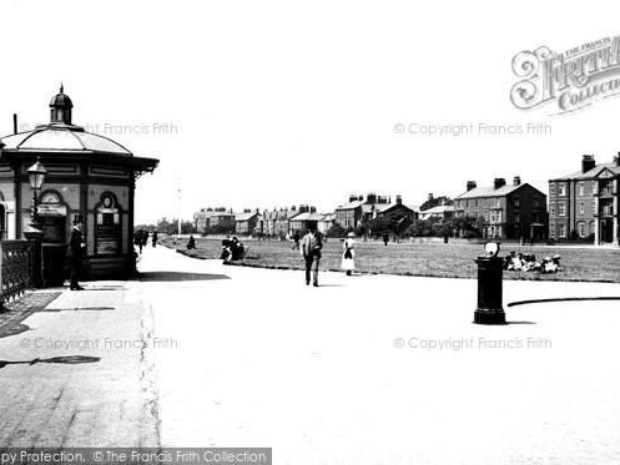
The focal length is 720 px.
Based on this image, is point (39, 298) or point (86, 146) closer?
point (39, 298)

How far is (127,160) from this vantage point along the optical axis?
22.9 metres

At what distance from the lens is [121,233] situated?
76.6 feet

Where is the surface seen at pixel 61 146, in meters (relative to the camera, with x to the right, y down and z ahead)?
(-7.58, -2.63, 22.11)

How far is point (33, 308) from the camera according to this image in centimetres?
1406

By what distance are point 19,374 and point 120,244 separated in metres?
16.5

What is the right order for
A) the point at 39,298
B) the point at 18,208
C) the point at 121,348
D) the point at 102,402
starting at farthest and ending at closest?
the point at 18,208
the point at 39,298
the point at 121,348
the point at 102,402

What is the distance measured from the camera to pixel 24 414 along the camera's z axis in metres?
5.52

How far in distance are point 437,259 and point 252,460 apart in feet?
122

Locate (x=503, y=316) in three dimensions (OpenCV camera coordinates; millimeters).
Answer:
(3146, 1360, 11811)

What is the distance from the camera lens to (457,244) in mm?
79258

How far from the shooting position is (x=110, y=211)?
2280 centimetres

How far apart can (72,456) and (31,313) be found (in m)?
9.43

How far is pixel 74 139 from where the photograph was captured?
2258cm

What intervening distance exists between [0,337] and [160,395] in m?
4.88

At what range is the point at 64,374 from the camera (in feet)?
23.7

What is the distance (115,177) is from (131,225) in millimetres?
1628

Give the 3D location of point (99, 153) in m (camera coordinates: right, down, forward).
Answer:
(-6.38, -2.38, 21.89)

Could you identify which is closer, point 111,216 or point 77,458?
point 77,458

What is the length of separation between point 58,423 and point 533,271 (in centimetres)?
2460

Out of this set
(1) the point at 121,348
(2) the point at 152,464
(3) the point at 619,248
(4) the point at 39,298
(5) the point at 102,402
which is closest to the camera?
(2) the point at 152,464

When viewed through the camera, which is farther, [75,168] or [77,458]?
[75,168]

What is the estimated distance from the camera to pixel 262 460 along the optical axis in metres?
4.46
